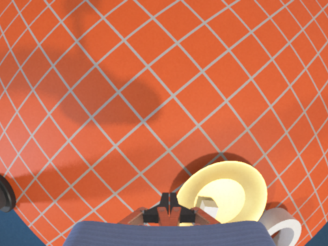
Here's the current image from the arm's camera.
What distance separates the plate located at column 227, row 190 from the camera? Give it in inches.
That's 11.3 in.

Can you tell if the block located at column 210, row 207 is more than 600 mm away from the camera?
nope

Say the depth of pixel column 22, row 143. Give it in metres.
Estimated at 0.282 m.

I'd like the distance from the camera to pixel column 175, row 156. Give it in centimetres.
Pixel column 175, row 156 sits about 28.4 cm away.

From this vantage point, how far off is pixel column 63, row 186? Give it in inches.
Close to 11.4 in.

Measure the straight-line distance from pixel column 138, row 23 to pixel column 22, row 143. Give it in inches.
Approximately 12.1 in.

